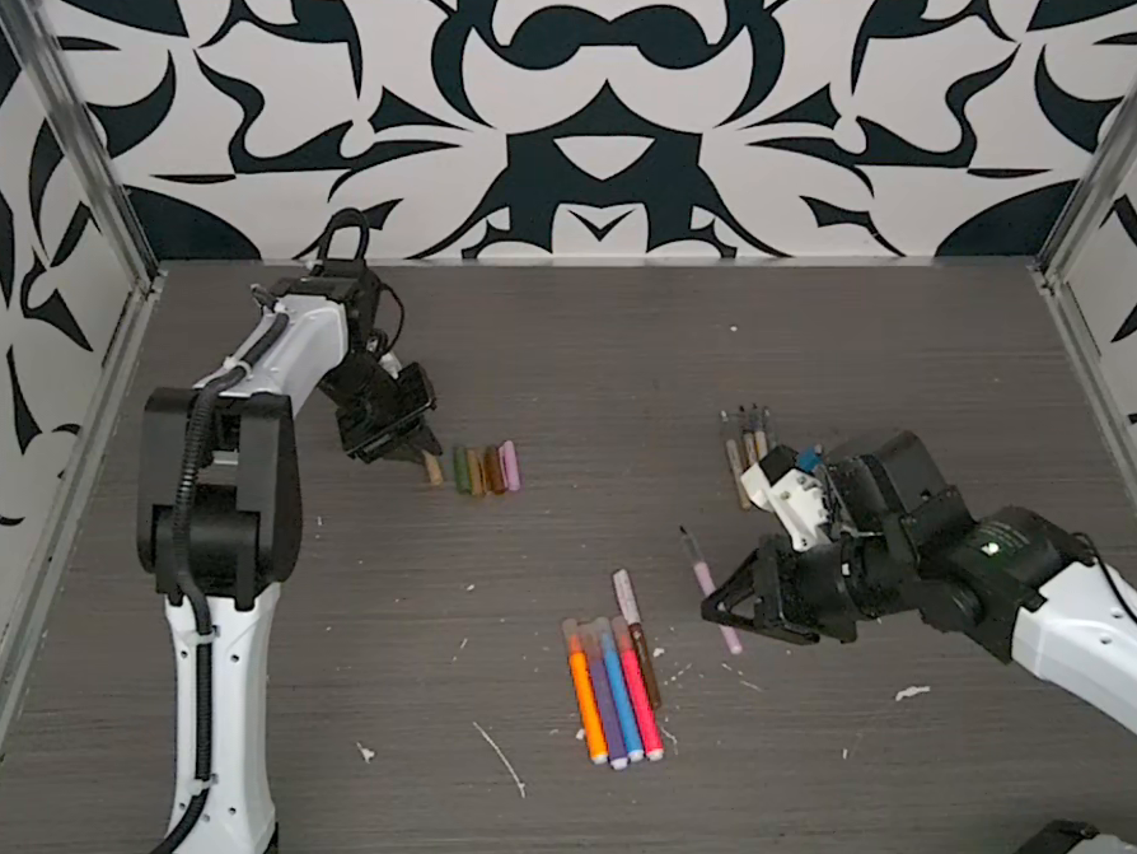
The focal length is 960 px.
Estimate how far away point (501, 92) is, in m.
1.091
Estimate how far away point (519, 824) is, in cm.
81.7
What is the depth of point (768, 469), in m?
0.762
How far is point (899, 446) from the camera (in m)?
0.624
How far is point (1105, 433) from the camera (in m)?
1.113
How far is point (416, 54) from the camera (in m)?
1.053
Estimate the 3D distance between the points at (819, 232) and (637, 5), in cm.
39.9
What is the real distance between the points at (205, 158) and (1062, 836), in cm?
107.3
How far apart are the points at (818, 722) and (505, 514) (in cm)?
36.4
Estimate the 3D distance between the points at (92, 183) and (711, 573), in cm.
85.1
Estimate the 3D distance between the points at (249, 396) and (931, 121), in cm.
85.5
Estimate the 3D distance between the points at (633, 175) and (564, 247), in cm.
14.2
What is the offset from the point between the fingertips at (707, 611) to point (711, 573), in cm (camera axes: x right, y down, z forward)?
0.5, -2.8, 1.4
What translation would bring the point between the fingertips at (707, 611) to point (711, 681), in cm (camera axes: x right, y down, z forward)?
2.2, 9.7, 12.3
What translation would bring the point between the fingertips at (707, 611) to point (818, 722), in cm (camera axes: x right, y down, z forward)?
11.5, 12.5, 9.7
